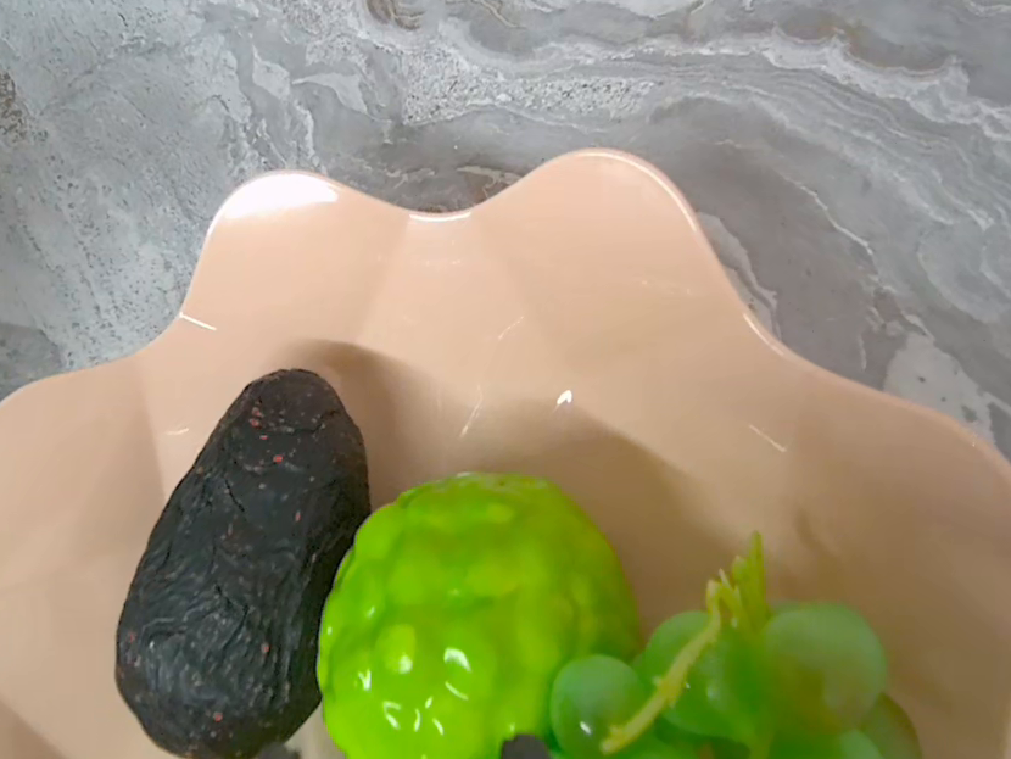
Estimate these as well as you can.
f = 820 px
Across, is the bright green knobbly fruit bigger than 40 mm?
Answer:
yes
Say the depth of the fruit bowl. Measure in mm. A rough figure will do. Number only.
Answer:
213
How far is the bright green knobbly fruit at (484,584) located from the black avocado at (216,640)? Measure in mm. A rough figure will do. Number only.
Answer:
67
